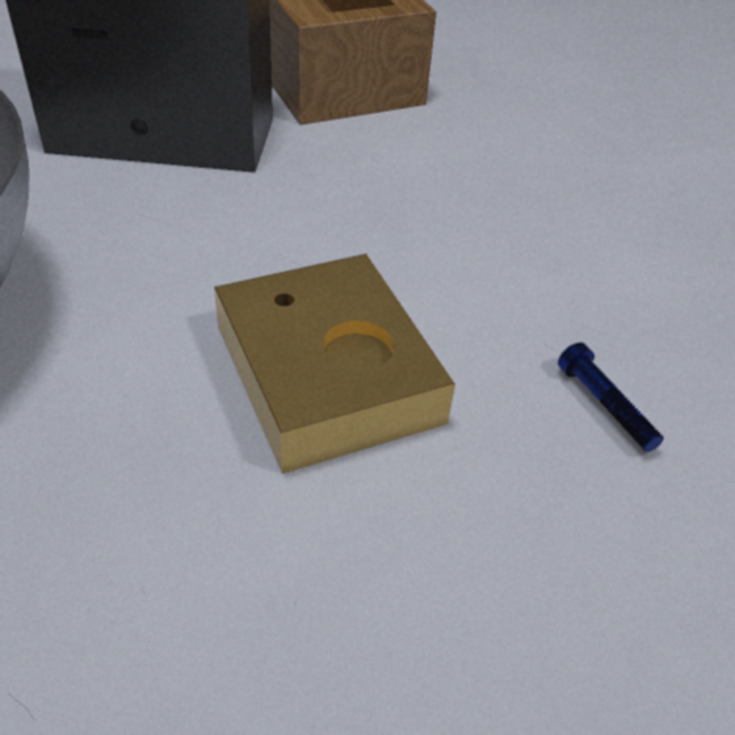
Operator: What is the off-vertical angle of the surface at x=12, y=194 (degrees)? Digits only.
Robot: 3
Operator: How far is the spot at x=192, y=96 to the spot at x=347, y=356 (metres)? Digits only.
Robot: 0.15
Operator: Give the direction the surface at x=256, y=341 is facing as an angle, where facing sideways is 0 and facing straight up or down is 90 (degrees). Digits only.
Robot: 90
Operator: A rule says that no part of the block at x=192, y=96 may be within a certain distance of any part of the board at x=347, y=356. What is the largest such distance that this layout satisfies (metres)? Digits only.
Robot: 0.10
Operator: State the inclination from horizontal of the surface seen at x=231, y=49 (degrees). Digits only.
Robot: 90
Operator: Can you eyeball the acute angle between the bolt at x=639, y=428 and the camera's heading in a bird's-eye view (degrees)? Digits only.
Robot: 29
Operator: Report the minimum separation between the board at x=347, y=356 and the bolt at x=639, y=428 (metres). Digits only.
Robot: 0.05
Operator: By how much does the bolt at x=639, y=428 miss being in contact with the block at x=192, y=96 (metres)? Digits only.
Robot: 0.17
